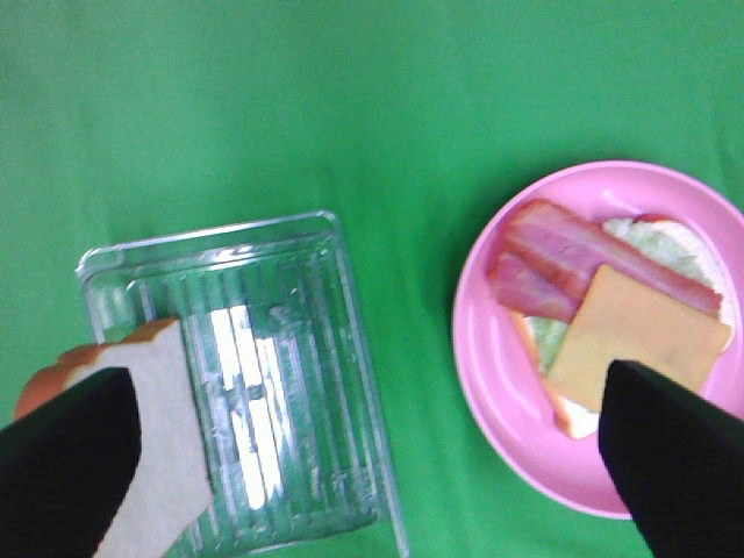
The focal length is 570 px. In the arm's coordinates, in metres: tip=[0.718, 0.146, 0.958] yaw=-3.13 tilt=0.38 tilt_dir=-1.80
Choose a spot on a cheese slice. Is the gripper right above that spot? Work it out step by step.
Cheese slice: pixel (626, 320)
Going straight down, the gripper lands at: (326, 307)
Gap right in the picture ~ 0.175 m
Gap up in the picture ~ -0.003 m
Picture right, in the arm's axes = (cos(yaw), sin(yaw)) = (cos(-3.13), sin(-3.13)) = (-1.000, -0.012)
Picture up, in the arm's axes = (-sin(yaw), cos(yaw)) = (0.012, -1.000)
Move = gap right * picture right + gap up * picture up = 0.175 * (-1.000, -0.012) + (-0.003) * (0.012, -1.000) = (-0.175, 0.001) m
Goal = tip + move = (0.718, 0.146) + (-0.175, 0.001) = (0.543, 0.147) m
Length of the move = sqrt((-0.175)**2 + 0.001**2) = 0.175 m
Lined up (within 0.02 m)? 0.175 >= 0.02, so no
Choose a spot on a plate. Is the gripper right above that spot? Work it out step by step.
Plate: pixel (507, 400)
Going straight down, the gripper lands at: (326, 307)
Gap right in the picture ~ 0.112 m
Gap up in the picture ~ -0.055 m
Picture right, in the arm's axes = (cos(yaw), sin(yaw)) = (cos(-3.13), sin(-3.13)) = (-1.000, -0.012)
Picture up, in the arm's axes = (-sin(yaw), cos(yaw)) = (0.012, -1.000)
Move = gap right * picture right + gap up * picture up = 0.112 * (-1.000, -0.012) + (-0.055) * (0.012, -1.000) = (-0.113, 0.054) m
Goal = tip + move = (0.718, 0.146) + (-0.113, 0.054) = (0.605, 0.200) m
Length of the move = sqrt((-0.113)**2 + 0.054**2) = 0.125 m
Lined up (within 0.02 m)? 0.125 >= 0.02, so no
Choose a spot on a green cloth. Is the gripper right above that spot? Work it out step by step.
Green cloth: pixel (156, 116)
Going straight down, the gripper lands at: (326, 307)
Gap right in the picture ~ -0.101 m
Gap up in the picture ~ 0.111 m
Picture right, in the arm's axes = (cos(yaw), sin(yaw)) = (cos(-3.13), sin(-3.13)) = (-1.000, -0.012)
Picture up, in the arm's axes = (-sin(yaw), cos(yaw)) = (0.012, -1.000)
Move = gap right * picture right + gap up * picture up = -0.101 * (-1.000, -0.012) + 0.111 * (0.012, -1.000) = (0.102, -0.110) m
Goal = tip + move = (0.718, 0.146) + (0.102, -0.110) = (0.820, 0.036) m
Length of the move = sqrt(0.102**2 + (-0.110)**2) = 0.150 m
Lined up (within 0.02 m)? 0.150 >= 0.02, so no
